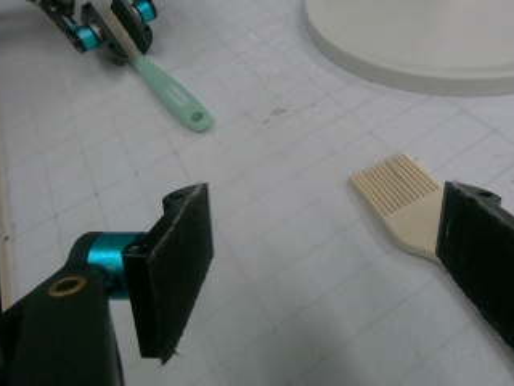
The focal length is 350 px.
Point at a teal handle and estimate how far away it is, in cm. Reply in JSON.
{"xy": [182, 103], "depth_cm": 21.3}
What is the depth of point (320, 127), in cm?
19.5
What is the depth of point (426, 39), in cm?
21.0
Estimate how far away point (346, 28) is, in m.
0.230
